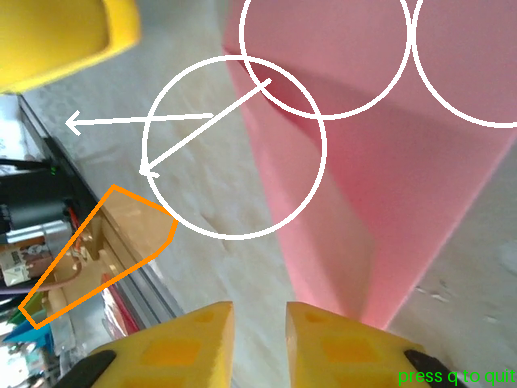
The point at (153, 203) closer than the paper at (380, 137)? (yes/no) No
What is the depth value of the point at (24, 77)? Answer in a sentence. In this image, the depth of the point at (24, 77) is roughly 8.0 centimeters.
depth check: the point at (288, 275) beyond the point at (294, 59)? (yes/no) Yes
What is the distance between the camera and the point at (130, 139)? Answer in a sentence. Looking through the camera, the point at (130, 139) is about 21.5 centimeters away.
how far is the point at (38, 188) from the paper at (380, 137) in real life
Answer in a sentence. The real-world distance between the paper at (380, 137) and the point at (38, 188) is approximately 36.8 centimeters.
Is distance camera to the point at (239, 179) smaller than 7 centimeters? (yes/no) No
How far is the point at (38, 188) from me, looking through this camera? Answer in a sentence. Judging by eye, the point at (38, 188) is 33.7 centimeters from the camera.
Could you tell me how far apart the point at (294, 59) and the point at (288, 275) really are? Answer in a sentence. The estimated distance from the point at (288, 275) to the point at (294, 59) is 7.8 centimeters.
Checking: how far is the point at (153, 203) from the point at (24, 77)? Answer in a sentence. In the real scene, the point at (153, 203) and the point at (24, 77) are separated by 13.5 centimeters, point to point.
